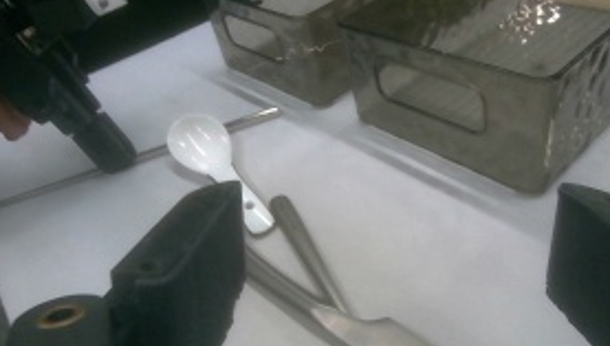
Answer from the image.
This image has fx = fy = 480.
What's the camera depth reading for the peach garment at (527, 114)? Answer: No peach garment in view
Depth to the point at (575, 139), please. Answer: 25.6 centimeters
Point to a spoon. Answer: (208, 148)
